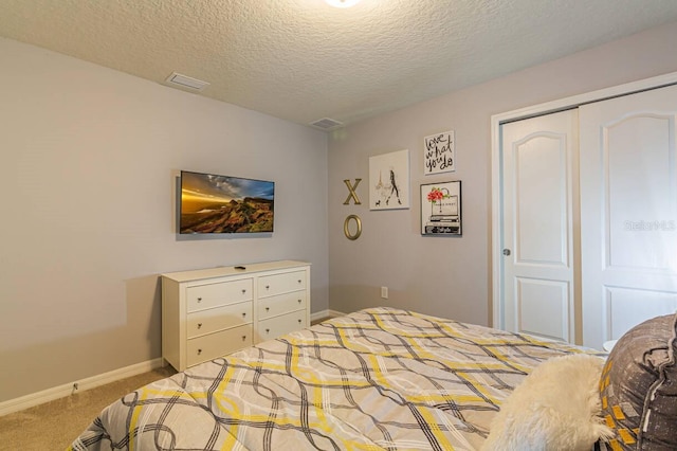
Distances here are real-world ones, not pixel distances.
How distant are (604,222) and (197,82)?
3488 mm

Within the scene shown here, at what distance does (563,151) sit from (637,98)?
519 millimetres

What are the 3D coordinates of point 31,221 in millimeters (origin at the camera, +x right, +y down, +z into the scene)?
(-2176, -26, 2182)

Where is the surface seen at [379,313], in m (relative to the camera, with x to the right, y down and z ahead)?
(0.27, 0.59, 2.06)

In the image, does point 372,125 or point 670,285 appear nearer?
point 670,285

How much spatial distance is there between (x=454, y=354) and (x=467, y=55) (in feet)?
7.16

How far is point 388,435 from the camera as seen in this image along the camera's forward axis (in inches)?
34.8

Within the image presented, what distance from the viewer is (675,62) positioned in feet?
6.65

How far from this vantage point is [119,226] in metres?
2.55

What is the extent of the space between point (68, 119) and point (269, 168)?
1.79m

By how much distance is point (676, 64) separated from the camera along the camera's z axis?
79.7 inches

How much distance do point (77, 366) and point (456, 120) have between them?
386 cm

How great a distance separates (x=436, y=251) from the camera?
318 centimetres

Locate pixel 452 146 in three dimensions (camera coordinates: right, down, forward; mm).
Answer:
(1126, -780, 3051)

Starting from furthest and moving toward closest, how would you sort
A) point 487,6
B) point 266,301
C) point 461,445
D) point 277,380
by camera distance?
point 266,301 → point 487,6 → point 277,380 → point 461,445

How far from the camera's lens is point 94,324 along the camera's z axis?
7.99ft

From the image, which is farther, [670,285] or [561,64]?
[561,64]

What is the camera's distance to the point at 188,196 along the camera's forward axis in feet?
9.35

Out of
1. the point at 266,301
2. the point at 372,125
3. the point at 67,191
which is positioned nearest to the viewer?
the point at 67,191

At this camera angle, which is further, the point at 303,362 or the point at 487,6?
the point at 487,6

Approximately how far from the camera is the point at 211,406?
1007 mm

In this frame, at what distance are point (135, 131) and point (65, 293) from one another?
1393mm

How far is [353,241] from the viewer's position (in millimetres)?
3951
